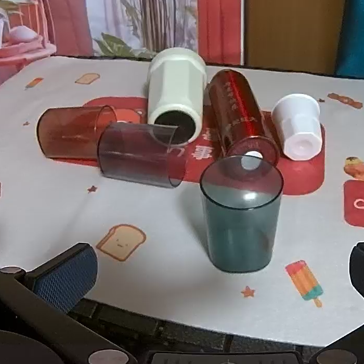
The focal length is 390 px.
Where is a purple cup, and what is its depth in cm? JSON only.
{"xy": [142, 155], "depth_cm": 42.0}
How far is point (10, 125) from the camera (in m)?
0.57
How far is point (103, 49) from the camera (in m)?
0.96
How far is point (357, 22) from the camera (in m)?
0.61
